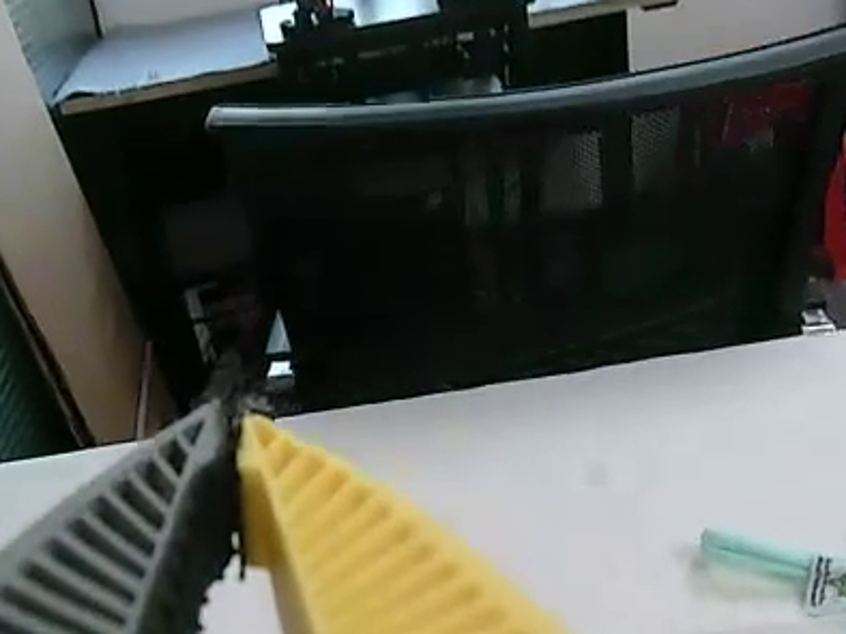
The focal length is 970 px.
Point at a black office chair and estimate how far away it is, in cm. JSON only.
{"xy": [550, 231], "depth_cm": 75.2}
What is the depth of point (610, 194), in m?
0.726
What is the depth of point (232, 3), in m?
2.146
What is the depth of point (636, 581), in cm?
49.2
